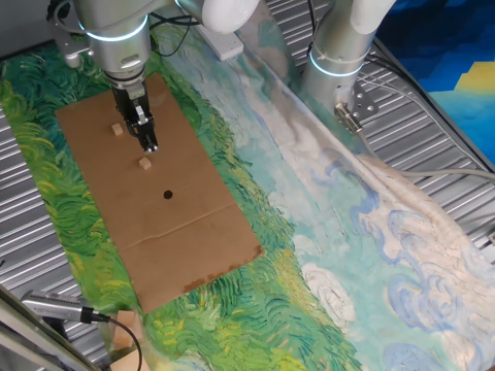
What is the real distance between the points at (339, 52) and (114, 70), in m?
0.521
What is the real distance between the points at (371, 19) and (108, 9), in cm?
55.4
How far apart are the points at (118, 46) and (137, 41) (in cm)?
3.1
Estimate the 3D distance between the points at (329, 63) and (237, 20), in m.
0.471
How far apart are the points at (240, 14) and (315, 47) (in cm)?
47.2
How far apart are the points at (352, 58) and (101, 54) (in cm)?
57.8
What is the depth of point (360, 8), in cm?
89.7
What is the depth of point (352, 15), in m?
0.928
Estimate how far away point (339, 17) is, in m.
0.957
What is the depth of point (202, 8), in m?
0.623
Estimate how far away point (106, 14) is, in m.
0.639
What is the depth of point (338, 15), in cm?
95.8
